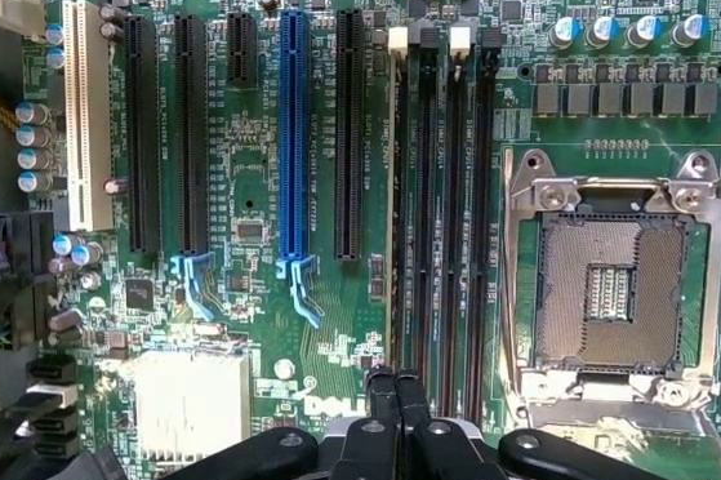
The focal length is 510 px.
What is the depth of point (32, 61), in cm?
20.3
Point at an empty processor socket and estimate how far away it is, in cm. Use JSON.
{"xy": [609, 288], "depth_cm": 18.3}
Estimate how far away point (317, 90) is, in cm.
19.1
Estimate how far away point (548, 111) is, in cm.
17.6
